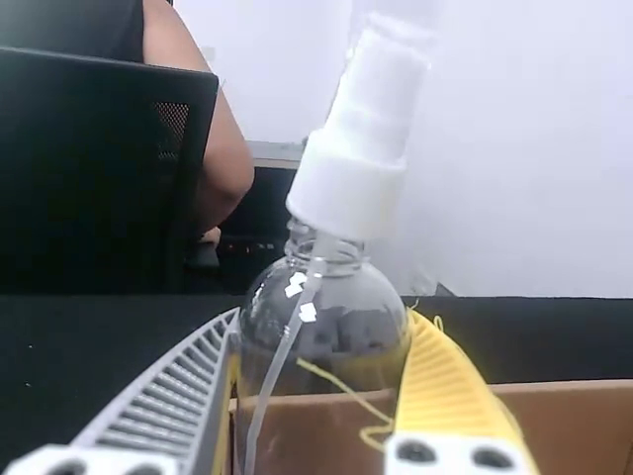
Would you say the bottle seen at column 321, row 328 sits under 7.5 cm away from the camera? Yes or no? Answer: no
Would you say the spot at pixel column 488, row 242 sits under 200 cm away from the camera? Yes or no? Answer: yes
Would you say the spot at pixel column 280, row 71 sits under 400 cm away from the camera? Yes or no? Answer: yes
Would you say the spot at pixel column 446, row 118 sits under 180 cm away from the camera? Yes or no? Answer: yes
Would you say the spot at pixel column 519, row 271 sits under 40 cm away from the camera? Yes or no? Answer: no
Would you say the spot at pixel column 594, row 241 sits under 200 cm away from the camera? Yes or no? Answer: yes
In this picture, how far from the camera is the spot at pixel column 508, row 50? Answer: Depth: 93.1 cm.
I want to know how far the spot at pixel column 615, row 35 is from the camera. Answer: I'd estimate 70.9 cm.
